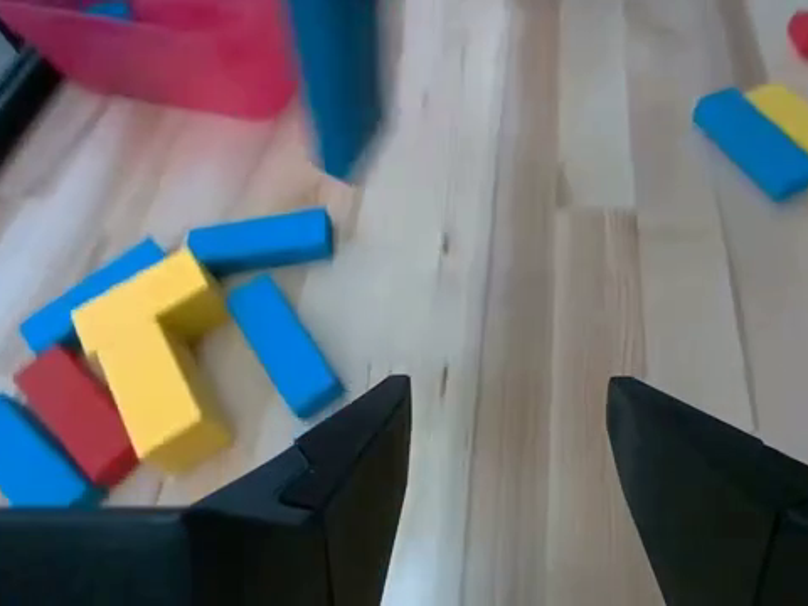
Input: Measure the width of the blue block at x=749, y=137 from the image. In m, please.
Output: 0.03 m.
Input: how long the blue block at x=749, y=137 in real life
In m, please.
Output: 0.08 m.
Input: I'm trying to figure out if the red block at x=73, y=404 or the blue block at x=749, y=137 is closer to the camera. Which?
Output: The red block.
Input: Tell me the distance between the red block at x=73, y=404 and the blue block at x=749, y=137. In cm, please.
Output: 37 cm.
